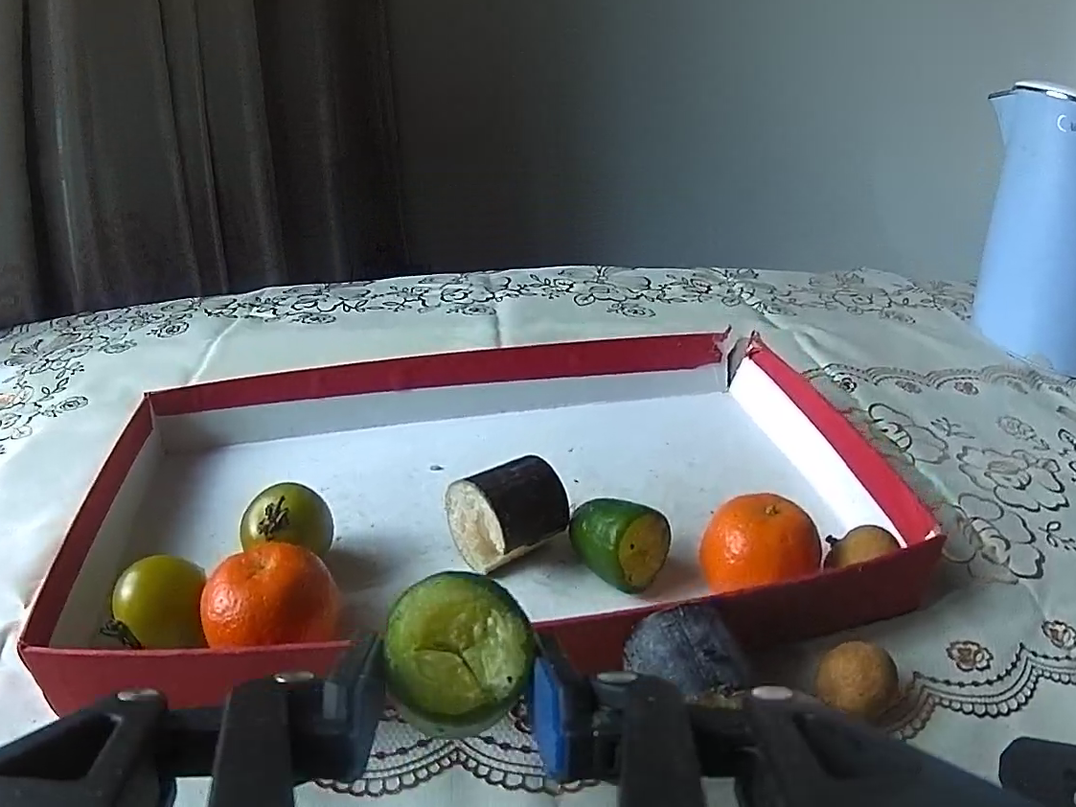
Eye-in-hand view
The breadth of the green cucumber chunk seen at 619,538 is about 3.7cm.
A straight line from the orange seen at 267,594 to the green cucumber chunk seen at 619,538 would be 11.3cm long.
